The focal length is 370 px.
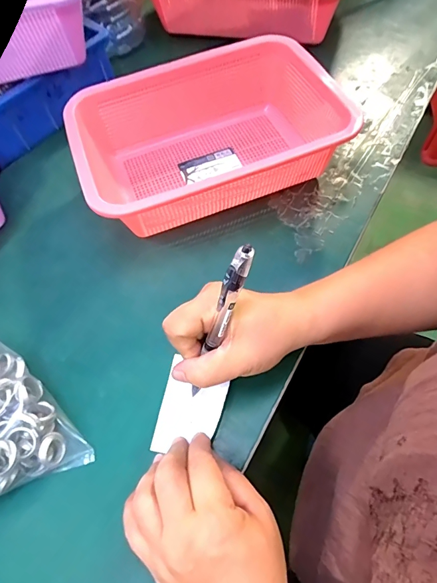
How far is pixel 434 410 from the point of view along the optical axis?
199 mm

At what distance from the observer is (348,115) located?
34.6 centimetres

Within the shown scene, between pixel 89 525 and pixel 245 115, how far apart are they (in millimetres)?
454

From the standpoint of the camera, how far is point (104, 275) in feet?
1.196

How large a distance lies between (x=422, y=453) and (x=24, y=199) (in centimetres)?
44.9

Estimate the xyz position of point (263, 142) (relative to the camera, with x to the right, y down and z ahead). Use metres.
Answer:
(0.053, -0.176, 0.442)

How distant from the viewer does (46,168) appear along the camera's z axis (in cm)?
45.5

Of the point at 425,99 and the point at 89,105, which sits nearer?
the point at 89,105

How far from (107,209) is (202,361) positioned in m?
0.156

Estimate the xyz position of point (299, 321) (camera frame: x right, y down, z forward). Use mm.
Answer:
(58, 22, 267)

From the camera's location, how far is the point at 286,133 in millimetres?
442

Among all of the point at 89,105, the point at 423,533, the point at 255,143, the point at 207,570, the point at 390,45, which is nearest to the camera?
the point at 423,533

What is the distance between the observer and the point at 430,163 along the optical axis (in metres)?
1.357

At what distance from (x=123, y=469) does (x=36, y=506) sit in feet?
0.216

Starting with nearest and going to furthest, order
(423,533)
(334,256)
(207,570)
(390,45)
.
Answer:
(423,533)
(207,570)
(334,256)
(390,45)

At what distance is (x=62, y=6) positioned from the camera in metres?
0.364

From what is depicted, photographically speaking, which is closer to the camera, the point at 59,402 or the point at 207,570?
the point at 207,570

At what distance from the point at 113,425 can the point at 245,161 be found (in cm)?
30.9

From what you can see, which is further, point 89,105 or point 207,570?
point 89,105

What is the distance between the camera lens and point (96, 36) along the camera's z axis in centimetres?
45.4

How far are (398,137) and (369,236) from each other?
74.3cm

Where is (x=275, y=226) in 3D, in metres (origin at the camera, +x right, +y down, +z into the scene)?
(0.058, -0.066, 0.382)

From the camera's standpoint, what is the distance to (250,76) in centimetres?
44.2
